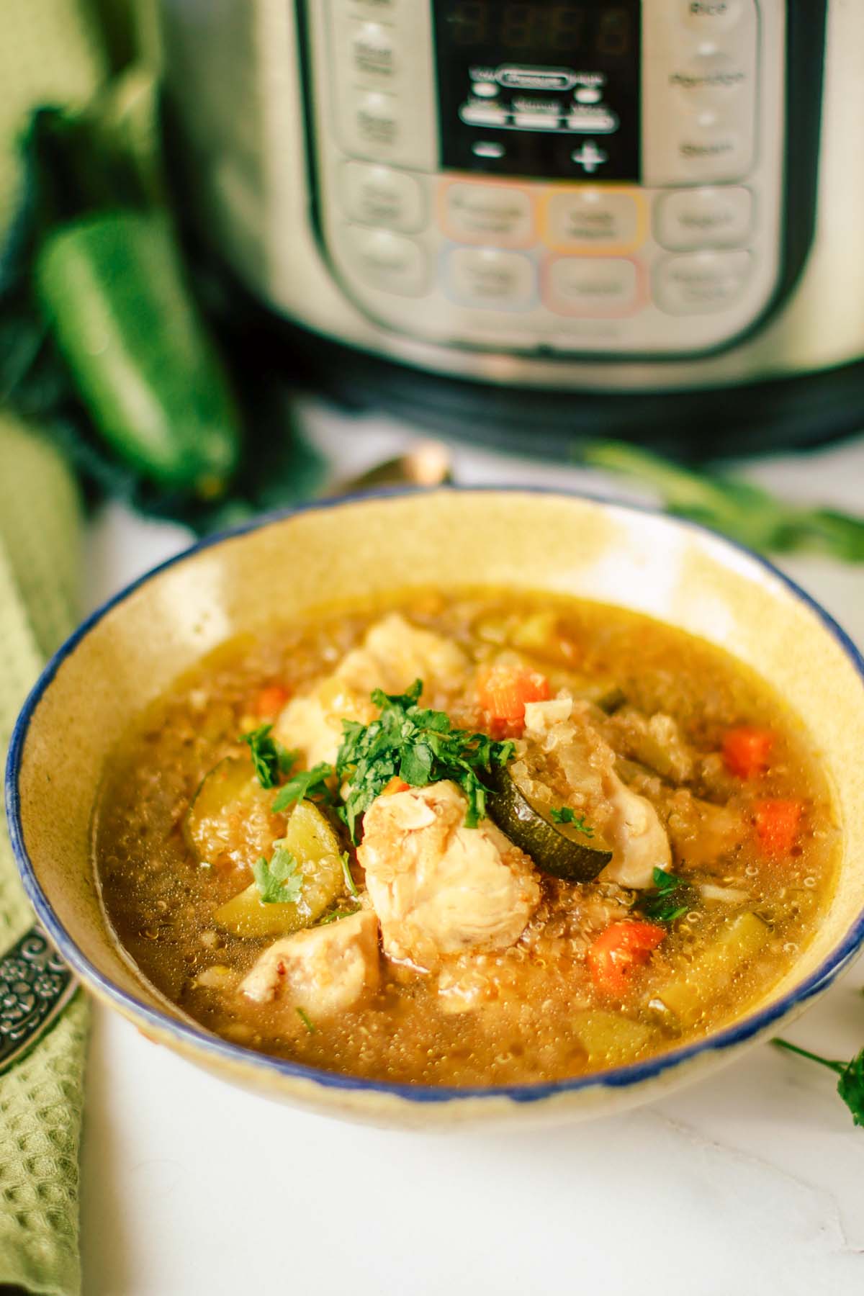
- camera to the yellow button @ [593, 220] distance pls
In centimeters, please. Round it.
- About 48 cm.
- Find the depth of the diced carrot @ [622, 954]. In centimeters, please. Round it.
- About 37 cm.
- I want to know how far the chicken chunk @ [591, 788] is from the chopped cilantro garnish @ [412, 754]. In centimeters, please. Round it.
- About 4 cm.
- Which object has the greater depth, the whole zucchini or the chopped cilantro garnish @ [412, 754]?
- The whole zucchini.
